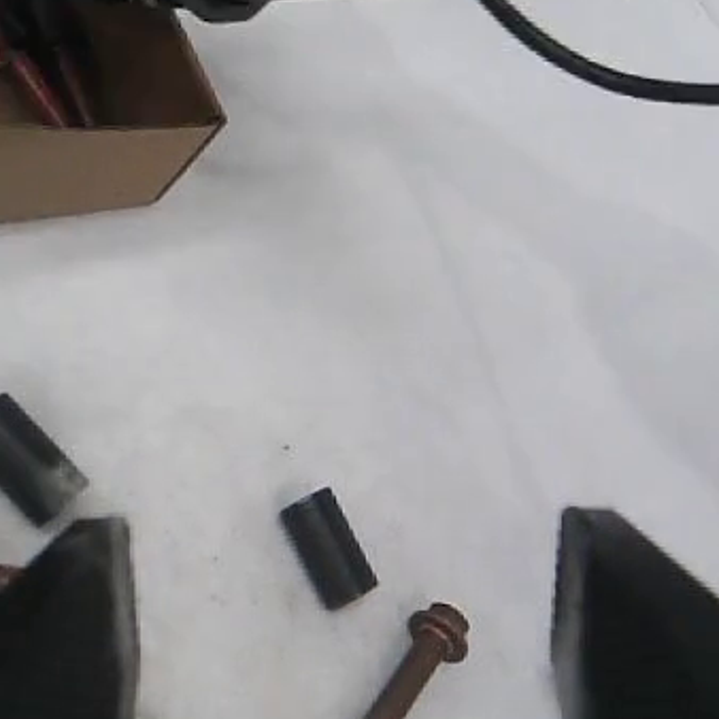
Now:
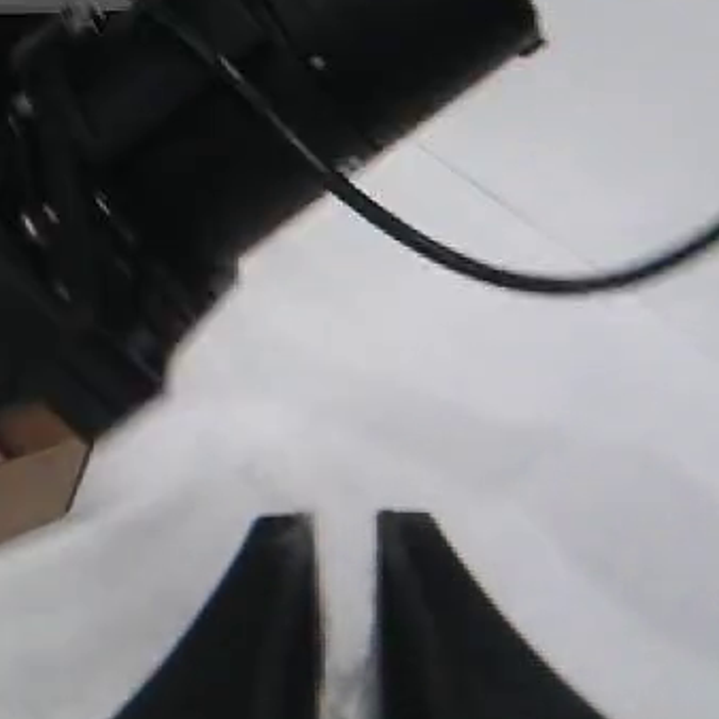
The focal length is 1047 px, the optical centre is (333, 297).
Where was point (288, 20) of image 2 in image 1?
moved
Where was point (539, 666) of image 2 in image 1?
on the gripper
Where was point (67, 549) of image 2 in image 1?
[141, 243]
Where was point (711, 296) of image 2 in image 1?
out of view
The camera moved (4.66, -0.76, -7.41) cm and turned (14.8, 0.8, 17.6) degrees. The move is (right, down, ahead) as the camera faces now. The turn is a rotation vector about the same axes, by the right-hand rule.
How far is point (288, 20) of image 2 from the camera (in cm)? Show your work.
Same point in image 1: it moved, so can't triangulate
Depth ≈ 24.6 cm
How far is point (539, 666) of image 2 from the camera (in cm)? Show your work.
Same point in image 1: it moves with the camera, so can't triangulate
Depth ≈ 8.4 cm
